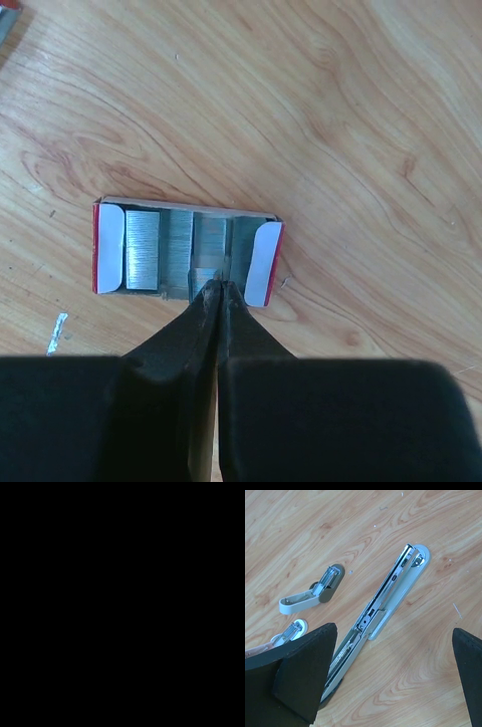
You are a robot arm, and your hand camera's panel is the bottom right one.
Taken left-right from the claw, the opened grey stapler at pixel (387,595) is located 0.4 inches to the left.
